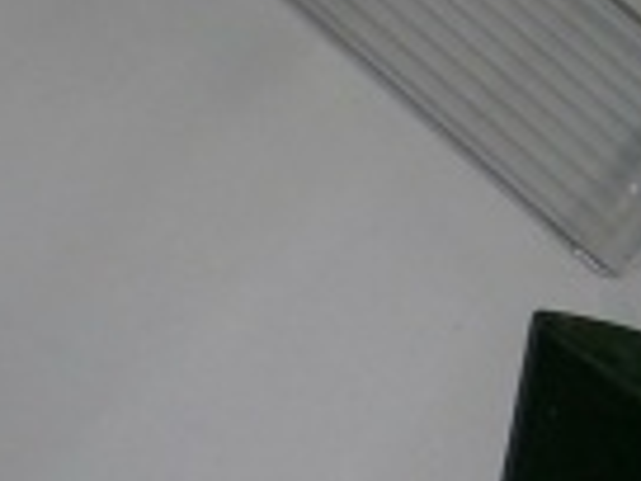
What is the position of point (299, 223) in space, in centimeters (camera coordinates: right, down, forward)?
(-0.8, -0.5, 31.8)

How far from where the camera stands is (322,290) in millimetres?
311

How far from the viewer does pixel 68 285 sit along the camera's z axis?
0.903 ft

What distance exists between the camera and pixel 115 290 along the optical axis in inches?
11.05

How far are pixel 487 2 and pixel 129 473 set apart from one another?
220mm

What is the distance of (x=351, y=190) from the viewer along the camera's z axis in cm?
33.2

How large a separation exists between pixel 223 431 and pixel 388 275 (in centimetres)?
7.7

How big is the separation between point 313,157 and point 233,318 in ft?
0.21

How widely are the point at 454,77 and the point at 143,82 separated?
109 mm

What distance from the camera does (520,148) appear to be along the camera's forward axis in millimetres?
368

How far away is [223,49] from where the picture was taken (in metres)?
0.34

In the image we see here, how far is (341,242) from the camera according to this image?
322 millimetres

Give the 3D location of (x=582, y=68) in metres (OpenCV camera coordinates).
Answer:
(0.085, -0.058, 0.397)

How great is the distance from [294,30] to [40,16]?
8.5 cm

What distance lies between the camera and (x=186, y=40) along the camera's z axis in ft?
1.09

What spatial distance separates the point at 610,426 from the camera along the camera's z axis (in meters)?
0.09

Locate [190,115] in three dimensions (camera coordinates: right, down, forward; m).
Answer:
(-0.040, -0.038, 0.319)
